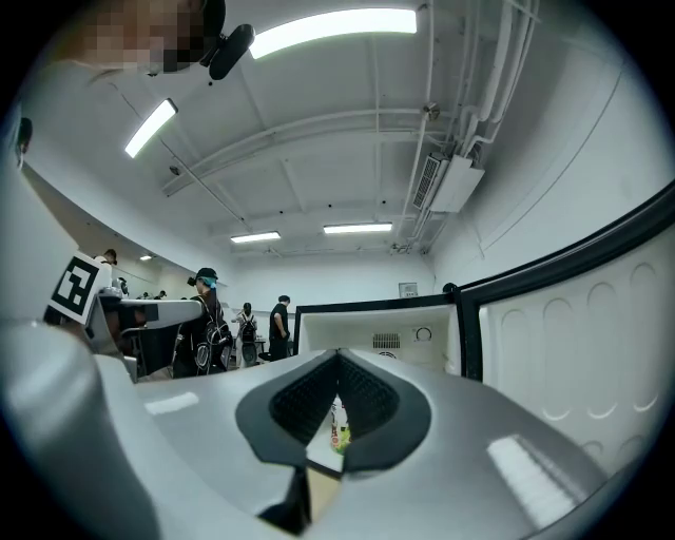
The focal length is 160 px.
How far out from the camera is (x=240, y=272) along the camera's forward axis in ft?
15.595

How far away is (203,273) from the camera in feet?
3.850

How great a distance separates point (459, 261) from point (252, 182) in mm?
4208

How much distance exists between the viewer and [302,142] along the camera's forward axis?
1822mm

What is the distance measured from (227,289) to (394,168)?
18.202 feet

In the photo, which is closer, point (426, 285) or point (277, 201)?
point (277, 201)

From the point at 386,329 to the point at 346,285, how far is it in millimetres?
3667

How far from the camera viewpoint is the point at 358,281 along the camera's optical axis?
415.7 centimetres

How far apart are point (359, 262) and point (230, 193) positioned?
3.468 meters

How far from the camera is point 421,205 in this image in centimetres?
227.7

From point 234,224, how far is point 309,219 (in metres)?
1.987

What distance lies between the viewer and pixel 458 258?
2.702m

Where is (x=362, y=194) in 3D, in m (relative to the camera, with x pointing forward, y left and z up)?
(2.858, -0.451, 1.410)

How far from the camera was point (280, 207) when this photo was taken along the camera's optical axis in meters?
3.164

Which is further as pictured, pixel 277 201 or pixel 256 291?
pixel 256 291

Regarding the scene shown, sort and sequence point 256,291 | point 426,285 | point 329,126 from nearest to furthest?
point 329,126 < point 426,285 < point 256,291

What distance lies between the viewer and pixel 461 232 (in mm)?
2542

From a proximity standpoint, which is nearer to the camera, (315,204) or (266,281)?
(315,204)

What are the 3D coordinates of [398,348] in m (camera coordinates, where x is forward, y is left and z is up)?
(0.465, -0.192, -0.259)

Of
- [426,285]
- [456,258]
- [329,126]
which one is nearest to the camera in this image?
[329,126]

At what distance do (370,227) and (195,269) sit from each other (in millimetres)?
4507

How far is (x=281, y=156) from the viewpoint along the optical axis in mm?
2012

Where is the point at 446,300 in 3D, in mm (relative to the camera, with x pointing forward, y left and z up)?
(262, -202, -59)
